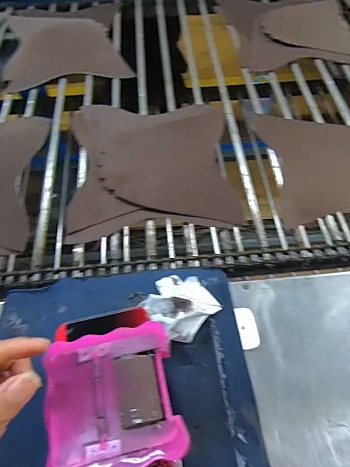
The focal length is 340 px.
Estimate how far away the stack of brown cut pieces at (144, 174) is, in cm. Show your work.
Opposite edges: (65, 210), (243, 210)
Physical span ≈ 31.8 cm
Apparent span = 243 - 65 = 178 px
Distance from the camera = focal length × physical span / apparent span = 340 × 31.8 / 178 = 60.7 cm
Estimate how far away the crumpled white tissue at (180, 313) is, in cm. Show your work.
Opposite edges: (156, 281), (200, 328)
Physical span ≈ 8.2 cm
Apparent span = √((200 - 156)² + (328 - 281)²) = 64 px
Distance from the camera = focal length × physical span / apparent span = 340 × 8.2 / 64 = 43.6 cm
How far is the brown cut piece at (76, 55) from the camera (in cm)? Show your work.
Opposite edges: (6, 89), (134, 73)
Physical span ≈ 30.6 cm
Apparent span = √((134 - 6)² + (89 - 73)²) = 129 px
Distance from the camera = focal length × physical span / apparent span = 340 × 30.6 / 129 = 80.7 cm
